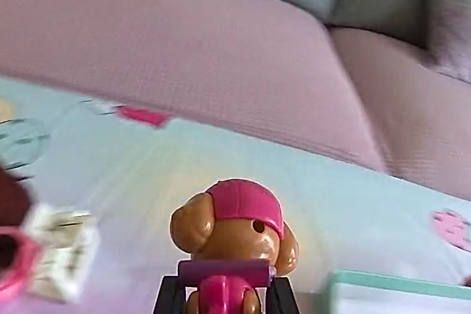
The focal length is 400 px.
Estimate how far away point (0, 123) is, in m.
0.303
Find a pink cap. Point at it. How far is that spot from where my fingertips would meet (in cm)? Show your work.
Where the fingertips would meet: pixel (220, 292), depth ≈ 13.1 cm
Pink cap: pixel (235, 199), depth ≈ 13.6 cm
Forward = object depth − fingertip depth = 13.6 − 13.1 = 0.5 cm
Right of the fingertips ≈ 0.5 cm
Down from the fingertips ≈ -3.1 cm
Total distance = √(forward² + right² + down²) = √(0.5² + 0.5² + (-3.1)²) = 3.2 cm
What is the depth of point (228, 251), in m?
0.126
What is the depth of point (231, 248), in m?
0.126
